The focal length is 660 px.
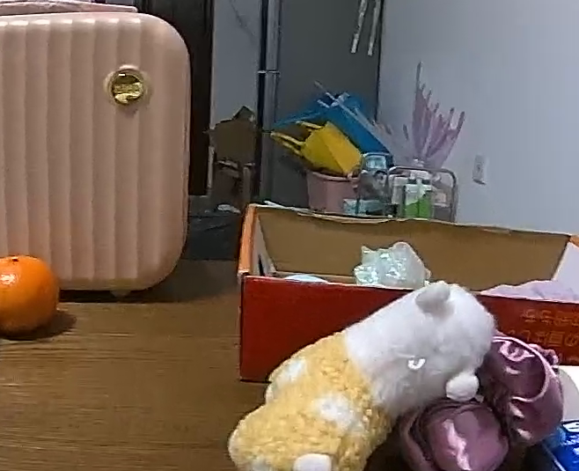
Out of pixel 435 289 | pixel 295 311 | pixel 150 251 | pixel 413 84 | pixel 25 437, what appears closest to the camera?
pixel 435 289

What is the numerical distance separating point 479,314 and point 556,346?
0.160 m

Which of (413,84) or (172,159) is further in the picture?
(413,84)

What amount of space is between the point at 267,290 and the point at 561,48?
1.438 meters

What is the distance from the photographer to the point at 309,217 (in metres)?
0.615

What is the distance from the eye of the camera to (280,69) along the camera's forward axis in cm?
304.5

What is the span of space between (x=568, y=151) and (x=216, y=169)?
3383mm

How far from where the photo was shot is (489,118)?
1962mm

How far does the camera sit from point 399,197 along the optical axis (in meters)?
2.108

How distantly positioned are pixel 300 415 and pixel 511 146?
5.616 ft

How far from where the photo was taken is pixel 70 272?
1.692 feet

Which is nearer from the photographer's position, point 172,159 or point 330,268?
point 172,159

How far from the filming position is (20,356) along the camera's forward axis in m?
0.414

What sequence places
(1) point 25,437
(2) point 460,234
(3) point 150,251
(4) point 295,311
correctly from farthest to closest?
(2) point 460,234 > (3) point 150,251 > (4) point 295,311 > (1) point 25,437

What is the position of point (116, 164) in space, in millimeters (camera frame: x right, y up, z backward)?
(-134, 58, -502)

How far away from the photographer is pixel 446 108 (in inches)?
90.16

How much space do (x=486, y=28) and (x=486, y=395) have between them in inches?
73.90

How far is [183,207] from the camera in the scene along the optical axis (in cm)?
53.3

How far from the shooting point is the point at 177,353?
1.463ft

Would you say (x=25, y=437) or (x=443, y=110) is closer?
(x=25, y=437)

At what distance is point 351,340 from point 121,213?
27.1 centimetres

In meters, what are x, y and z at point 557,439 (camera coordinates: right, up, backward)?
(0.145, -0.102, -0.318)

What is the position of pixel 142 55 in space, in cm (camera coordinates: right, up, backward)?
(-10.9, 14.1, -48.7)
